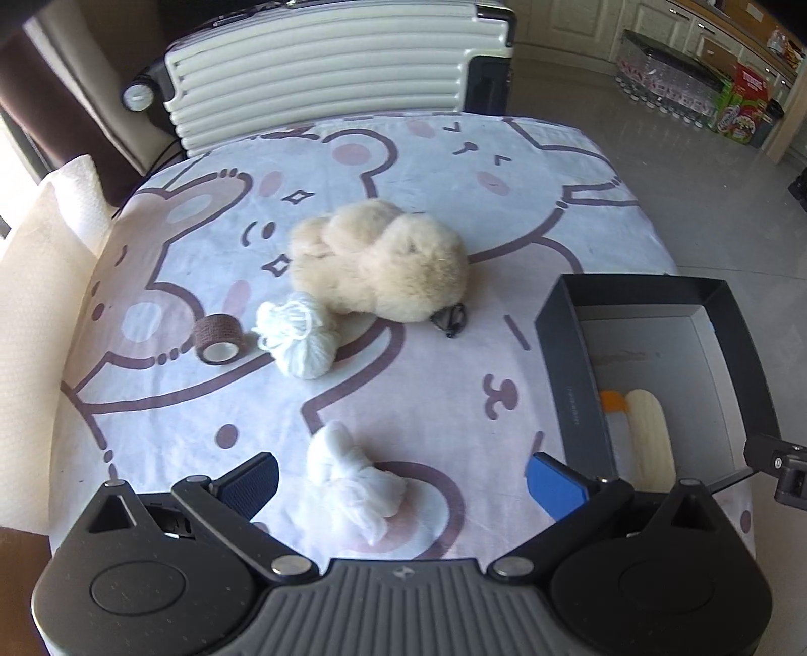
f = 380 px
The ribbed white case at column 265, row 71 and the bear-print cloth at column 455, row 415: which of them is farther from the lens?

The ribbed white case.

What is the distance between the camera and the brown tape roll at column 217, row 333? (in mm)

268 millimeters.

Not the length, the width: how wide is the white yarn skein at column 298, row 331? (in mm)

58 millimeters.

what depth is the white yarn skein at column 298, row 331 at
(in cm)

25.5 centimeters.

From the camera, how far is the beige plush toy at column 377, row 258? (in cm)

24.9 centimeters.

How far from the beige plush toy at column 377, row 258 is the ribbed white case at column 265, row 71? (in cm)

35.3 centimeters.

